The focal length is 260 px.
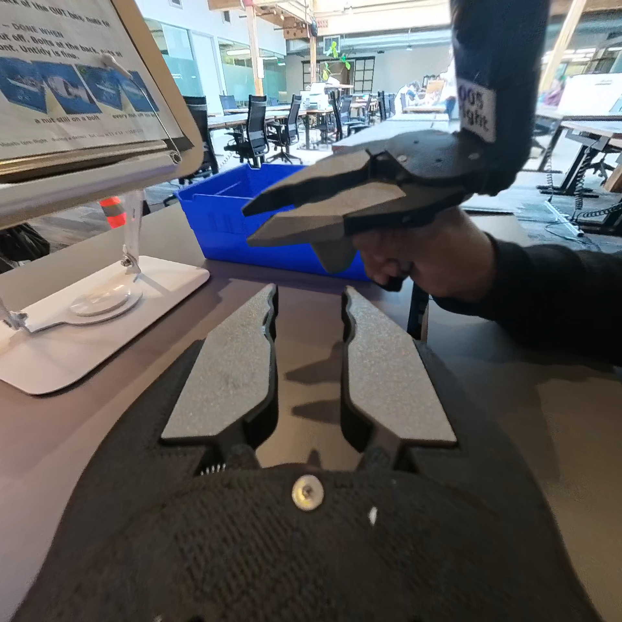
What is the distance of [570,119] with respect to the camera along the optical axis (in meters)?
2.90

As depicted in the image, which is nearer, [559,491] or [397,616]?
[397,616]

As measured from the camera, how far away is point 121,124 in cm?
24.5

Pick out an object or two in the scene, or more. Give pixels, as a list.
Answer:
- grey counter [504,420]

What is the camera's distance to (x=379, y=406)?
71mm

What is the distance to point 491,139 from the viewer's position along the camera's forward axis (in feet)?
0.51

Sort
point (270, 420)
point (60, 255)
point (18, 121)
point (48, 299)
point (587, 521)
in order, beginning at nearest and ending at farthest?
1. point (270, 420)
2. point (587, 521)
3. point (18, 121)
4. point (48, 299)
5. point (60, 255)

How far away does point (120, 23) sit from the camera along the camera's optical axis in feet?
0.83

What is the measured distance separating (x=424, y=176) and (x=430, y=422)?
0.15m

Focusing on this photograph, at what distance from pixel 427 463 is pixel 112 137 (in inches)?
13.16

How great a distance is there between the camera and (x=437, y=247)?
7.65 inches

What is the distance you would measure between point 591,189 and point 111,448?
482.5 cm

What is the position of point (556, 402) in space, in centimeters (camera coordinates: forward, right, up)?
(21.3, 20.1, -7.5)

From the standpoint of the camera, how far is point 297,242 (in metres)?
0.17

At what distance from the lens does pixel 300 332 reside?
0.28 metres

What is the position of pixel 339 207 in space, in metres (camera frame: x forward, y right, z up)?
(0.158, 0.017, 0.062)

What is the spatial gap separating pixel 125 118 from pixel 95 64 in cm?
4.3

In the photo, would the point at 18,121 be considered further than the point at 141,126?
No
